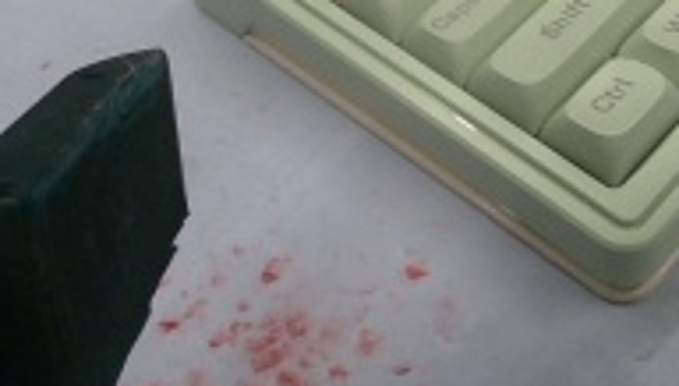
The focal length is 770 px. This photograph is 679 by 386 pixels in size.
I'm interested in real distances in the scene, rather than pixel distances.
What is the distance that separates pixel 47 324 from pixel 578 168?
97 mm

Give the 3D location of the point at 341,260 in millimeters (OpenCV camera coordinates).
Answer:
(1, 14, 169)

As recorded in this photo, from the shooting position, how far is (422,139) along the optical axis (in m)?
0.16

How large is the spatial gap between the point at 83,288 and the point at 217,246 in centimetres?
9.8

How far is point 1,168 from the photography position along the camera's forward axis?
0.263 feet

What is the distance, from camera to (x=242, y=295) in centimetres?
17.1

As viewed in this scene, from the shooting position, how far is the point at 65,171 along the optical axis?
79 millimetres

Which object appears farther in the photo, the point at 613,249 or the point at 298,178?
the point at 298,178

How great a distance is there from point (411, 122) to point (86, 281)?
9.2cm

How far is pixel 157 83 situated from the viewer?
3.96 inches

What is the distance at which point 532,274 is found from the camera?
0.15 metres

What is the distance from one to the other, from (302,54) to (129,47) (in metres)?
0.06

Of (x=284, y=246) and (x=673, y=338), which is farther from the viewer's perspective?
(x=284, y=246)

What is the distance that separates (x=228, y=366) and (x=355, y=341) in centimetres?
2.7

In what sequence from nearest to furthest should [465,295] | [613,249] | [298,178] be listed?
[613,249] → [465,295] → [298,178]

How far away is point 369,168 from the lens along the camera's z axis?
0.18 metres

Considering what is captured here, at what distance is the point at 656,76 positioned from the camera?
5.35 inches

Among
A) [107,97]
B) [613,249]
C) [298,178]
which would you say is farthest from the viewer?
[298,178]

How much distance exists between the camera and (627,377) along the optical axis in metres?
0.14

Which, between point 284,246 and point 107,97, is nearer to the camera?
point 107,97

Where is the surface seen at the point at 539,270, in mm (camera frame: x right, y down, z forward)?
(41, 16, 154)

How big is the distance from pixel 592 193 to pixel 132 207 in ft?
0.27

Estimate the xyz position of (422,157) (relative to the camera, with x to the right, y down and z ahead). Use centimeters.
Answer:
(1.9, -0.8, 17.0)
